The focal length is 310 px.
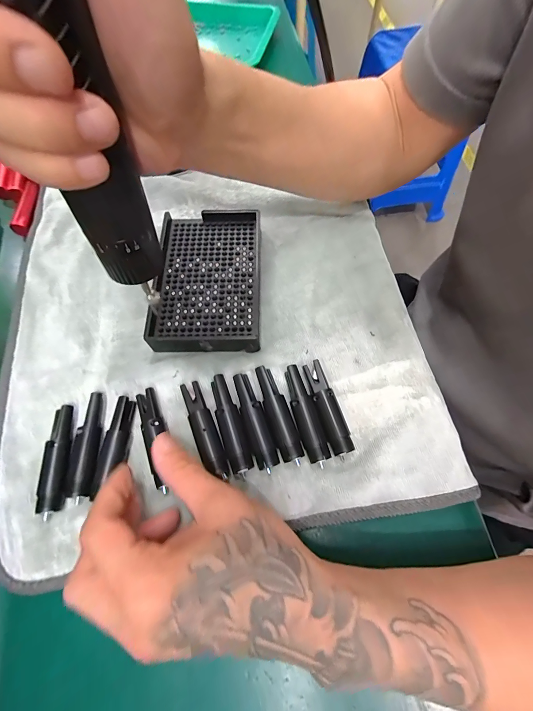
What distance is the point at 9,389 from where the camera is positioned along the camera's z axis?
0.246 meters

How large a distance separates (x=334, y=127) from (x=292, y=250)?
0.348ft

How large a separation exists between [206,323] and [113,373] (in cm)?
8.3

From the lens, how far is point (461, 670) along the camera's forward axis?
0.135m

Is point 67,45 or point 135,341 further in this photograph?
point 135,341

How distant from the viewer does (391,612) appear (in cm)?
14.3

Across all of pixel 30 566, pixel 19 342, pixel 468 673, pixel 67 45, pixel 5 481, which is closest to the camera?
pixel 67 45

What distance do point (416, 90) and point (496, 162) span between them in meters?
0.079

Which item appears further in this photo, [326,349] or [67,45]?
[326,349]

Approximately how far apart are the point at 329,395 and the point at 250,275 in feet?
0.415

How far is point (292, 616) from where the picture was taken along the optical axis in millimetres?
141

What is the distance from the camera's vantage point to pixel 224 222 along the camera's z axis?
11.92 inches

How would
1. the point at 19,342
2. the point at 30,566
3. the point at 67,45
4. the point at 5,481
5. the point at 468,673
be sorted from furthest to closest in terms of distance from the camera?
1. the point at 19,342
2. the point at 5,481
3. the point at 30,566
4. the point at 468,673
5. the point at 67,45

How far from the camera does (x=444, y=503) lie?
209 mm

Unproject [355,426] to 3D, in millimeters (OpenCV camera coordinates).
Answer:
(67, 53, 234)

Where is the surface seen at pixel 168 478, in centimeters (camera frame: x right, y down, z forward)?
(-5.5, 7.0, 17.8)

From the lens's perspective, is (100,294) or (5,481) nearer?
(5,481)

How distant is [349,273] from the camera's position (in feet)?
0.952

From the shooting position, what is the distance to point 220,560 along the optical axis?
0.142m

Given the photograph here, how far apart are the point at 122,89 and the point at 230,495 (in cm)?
19.1

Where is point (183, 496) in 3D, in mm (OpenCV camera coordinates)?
(-45, 77, 170)

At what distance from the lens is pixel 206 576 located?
0.138 metres

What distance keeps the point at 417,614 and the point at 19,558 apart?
0.764 feet
